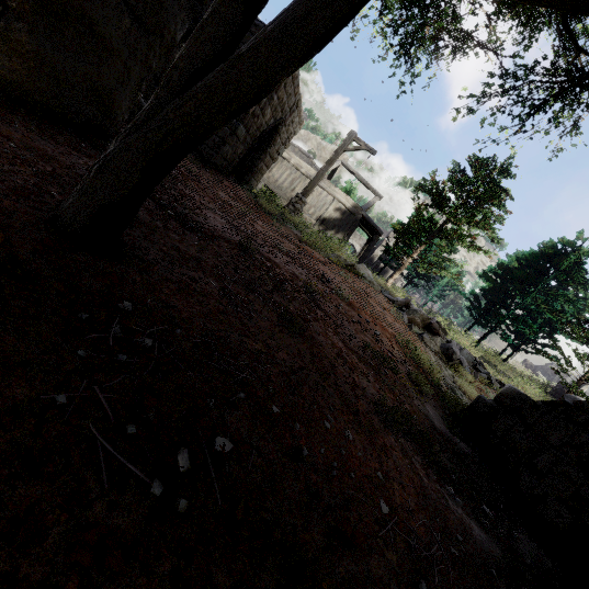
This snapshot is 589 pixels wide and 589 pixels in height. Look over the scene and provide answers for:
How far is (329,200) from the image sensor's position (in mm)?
28050

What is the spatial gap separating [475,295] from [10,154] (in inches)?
1535

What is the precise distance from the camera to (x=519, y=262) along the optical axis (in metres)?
27.4

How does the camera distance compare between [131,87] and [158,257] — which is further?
[131,87]

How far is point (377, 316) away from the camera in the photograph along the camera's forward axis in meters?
8.57

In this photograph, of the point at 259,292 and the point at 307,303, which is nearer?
the point at 259,292

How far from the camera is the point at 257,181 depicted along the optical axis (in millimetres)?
17428

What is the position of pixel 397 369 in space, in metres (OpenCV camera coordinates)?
(1.83, 1.33, 6.39)

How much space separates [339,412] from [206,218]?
449 centimetres

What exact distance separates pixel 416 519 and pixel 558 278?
2927cm

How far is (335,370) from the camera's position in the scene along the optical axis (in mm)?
4329

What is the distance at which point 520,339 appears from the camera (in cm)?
3925

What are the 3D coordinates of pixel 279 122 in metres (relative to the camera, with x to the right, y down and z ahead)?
(-0.66, -7.07, 14.45)

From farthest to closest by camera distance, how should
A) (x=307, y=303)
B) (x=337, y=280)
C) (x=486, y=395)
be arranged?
(x=486, y=395), (x=337, y=280), (x=307, y=303)

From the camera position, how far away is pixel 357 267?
1274cm

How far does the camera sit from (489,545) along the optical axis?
3.57 metres

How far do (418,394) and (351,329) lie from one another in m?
1.50

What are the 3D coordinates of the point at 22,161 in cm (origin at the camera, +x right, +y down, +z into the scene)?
(-310, -151, 382)

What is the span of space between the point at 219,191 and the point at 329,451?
8667 mm

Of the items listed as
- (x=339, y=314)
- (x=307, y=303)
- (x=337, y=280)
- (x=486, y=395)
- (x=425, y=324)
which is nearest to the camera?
(x=307, y=303)

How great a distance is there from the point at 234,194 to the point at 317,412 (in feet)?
30.7

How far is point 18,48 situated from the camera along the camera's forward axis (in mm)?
4643

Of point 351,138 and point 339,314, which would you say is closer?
point 339,314
